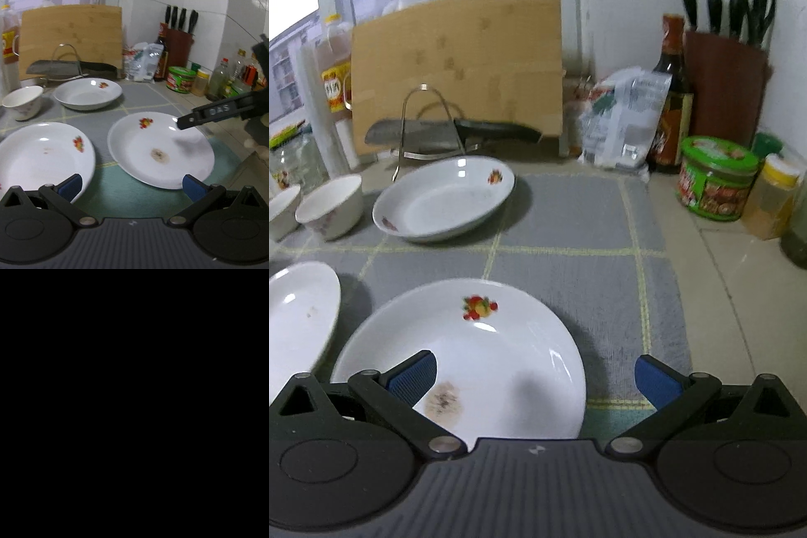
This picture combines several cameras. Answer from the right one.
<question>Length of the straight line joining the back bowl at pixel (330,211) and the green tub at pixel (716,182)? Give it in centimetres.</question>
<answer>I get 46.1 cm.</answer>
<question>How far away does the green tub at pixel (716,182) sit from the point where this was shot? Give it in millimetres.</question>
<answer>I'd estimate 302 mm.</answer>
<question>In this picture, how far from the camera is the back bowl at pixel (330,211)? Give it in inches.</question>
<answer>Roughly 12.4 in.</answer>
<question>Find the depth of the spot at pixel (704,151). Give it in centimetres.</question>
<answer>Roughly 31.1 cm.</answer>
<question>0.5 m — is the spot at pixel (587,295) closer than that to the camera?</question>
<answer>yes</answer>
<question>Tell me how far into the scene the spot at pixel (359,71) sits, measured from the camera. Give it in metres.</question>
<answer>Maybe 0.374 m.</answer>
